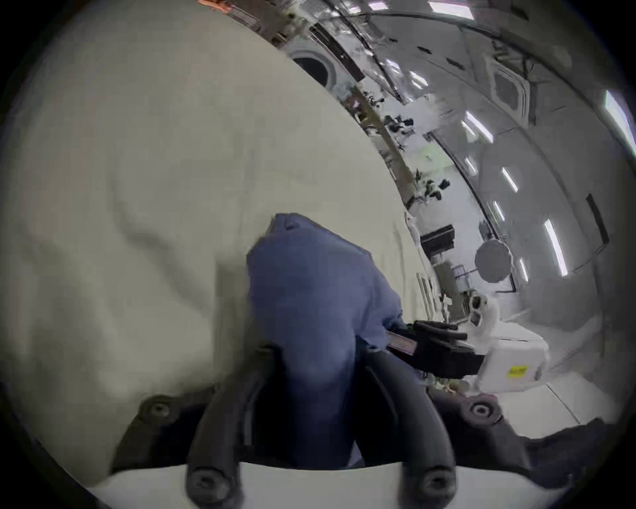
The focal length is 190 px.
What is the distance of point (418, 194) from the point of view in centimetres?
365.7

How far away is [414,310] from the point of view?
0.40 m

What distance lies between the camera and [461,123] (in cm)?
454.3

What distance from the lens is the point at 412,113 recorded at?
4762 mm

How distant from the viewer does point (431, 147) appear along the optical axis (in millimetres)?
4378

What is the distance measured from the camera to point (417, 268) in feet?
1.87

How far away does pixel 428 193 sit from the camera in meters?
3.57

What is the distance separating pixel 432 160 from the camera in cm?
423.6

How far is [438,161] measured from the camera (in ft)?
13.48
